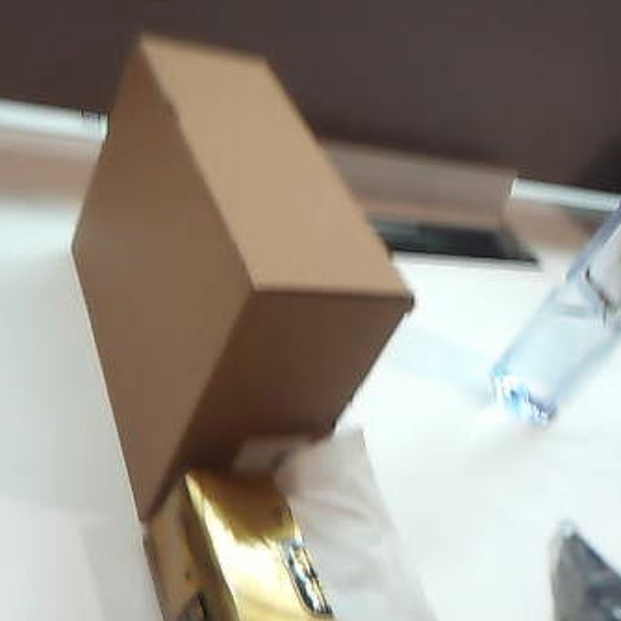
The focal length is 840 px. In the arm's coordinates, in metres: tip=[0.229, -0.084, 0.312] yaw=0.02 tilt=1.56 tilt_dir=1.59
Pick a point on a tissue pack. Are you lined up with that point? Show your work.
Tissue pack: pixel (247, 575)
Going straight down, the gripper lands: below the image
Error right in the image: about 0.068 m
Error up in the image: about 0.189 m
Image right, in the arm's axes = (cos(yaw), sin(yaw)) = (cos(0.02), sin(0.02)) = (1.000, 0.020)
Image up, in the arm's axes = (-sin(yaw), cos(yaw)) = (-0.020, 1.000)
Move = error right * image right + error up * image up = 0.068 * (1.000, 0.020) + 0.189 * (-0.020, 1.000) = (0.064, 0.190) m
New position = tip + move = (0.229, -0.084) + (0.064, 0.190) = (0.293, 0.106) m
Length of the move = sqrt(0.064^2 + 0.190^2) = 0.200 m
Lined up (within 0.02 m)? 0.200 >= 0.02, so no
